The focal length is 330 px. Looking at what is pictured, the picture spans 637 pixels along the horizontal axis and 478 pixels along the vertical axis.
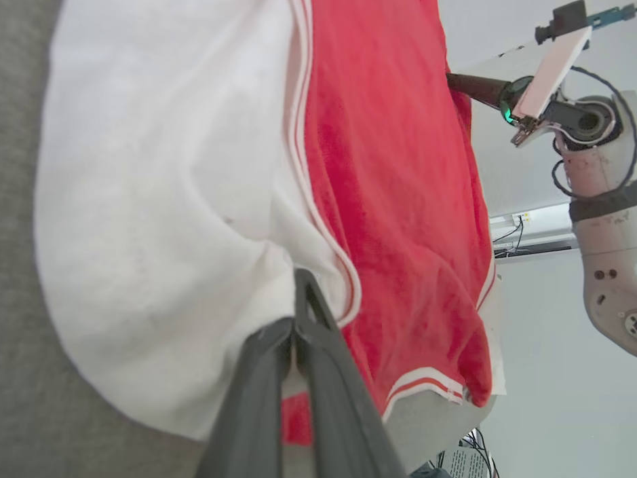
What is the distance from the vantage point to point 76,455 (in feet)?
0.227

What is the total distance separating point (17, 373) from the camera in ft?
0.199

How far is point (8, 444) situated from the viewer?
0.197ft

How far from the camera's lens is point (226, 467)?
52mm

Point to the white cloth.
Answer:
(152, 198)

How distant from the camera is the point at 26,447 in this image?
2.46 inches

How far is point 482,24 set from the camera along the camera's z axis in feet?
1.956

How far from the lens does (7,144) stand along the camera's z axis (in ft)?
0.209

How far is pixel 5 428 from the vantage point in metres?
0.060
